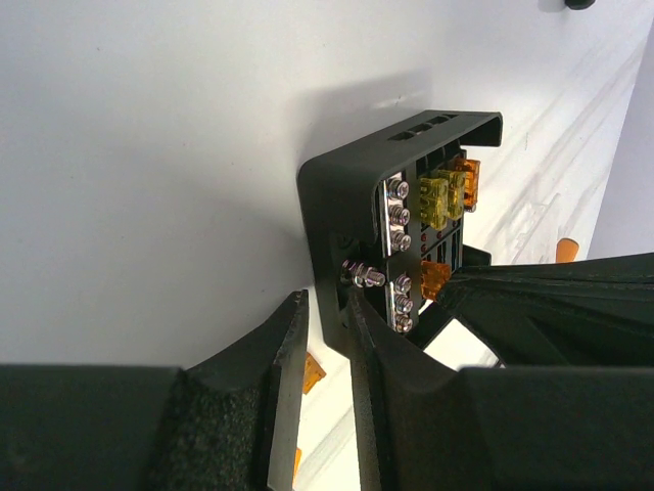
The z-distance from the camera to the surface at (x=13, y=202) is 8 centimetres.
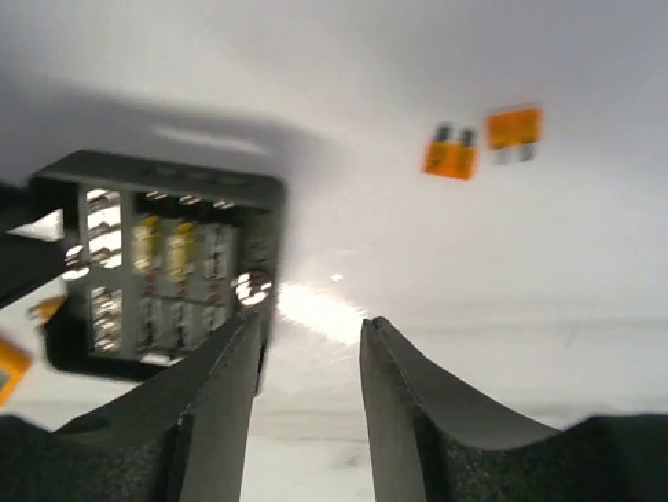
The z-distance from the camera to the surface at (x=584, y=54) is 19 centimetres.
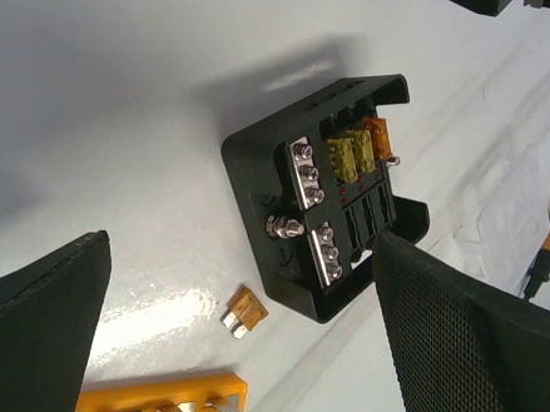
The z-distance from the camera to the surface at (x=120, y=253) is 18 centimetres.
